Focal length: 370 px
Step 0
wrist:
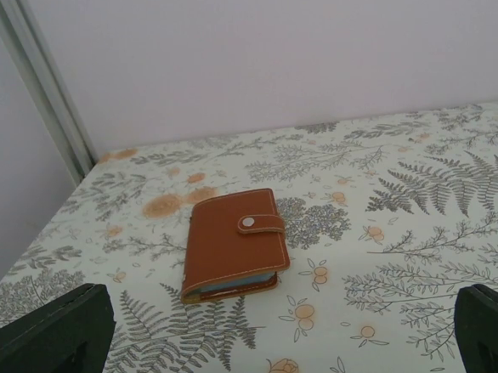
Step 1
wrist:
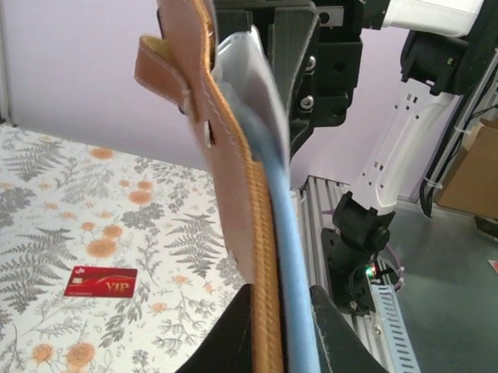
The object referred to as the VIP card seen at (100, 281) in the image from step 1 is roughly 87mm long.
